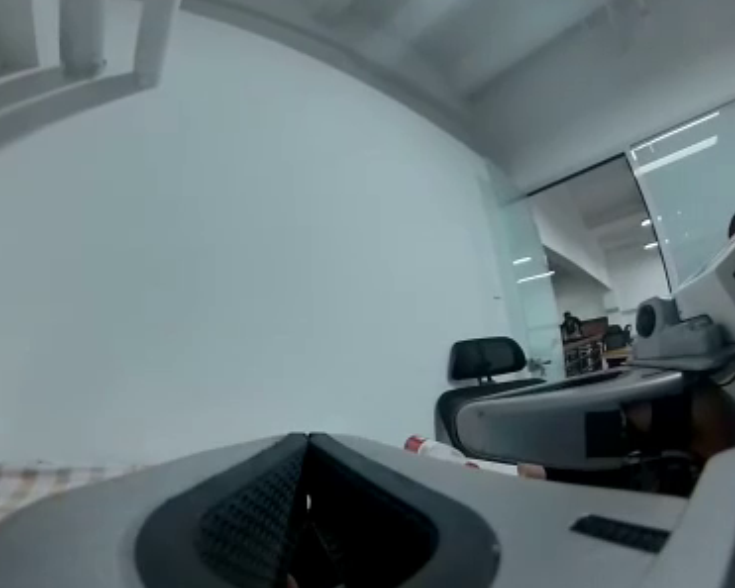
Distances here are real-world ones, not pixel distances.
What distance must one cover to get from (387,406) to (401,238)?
68.3 cm

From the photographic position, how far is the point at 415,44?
7.018 ft

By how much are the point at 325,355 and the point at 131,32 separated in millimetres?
1368

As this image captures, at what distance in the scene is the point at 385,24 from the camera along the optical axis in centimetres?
190.7

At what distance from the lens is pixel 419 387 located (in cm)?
115.3

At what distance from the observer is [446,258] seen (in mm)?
1485

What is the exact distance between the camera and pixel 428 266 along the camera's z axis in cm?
136.3

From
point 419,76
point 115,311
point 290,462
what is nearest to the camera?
point 290,462

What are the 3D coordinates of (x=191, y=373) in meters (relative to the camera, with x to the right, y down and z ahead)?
(-0.423, 0.200, 0.633)

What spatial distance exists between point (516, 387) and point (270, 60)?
1.79 metres

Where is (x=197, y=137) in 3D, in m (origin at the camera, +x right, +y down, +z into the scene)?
(-0.512, -0.496, 0.760)

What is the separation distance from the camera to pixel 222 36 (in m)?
0.91

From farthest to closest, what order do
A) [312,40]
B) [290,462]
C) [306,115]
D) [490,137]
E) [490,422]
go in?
[490,137], [312,40], [306,115], [490,422], [290,462]

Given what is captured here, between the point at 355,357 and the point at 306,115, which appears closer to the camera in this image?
the point at 355,357

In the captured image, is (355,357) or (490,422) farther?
(355,357)

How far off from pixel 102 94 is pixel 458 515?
115.1 centimetres

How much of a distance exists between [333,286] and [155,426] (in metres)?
0.66

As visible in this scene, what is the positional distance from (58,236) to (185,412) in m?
0.54

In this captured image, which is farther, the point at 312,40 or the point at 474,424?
the point at 312,40

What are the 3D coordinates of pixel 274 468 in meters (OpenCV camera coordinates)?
(-0.027, 0.055, 0.082)

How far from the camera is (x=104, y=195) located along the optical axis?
1.818 feet

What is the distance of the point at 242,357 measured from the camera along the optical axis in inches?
28.73

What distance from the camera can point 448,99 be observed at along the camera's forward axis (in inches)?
98.02
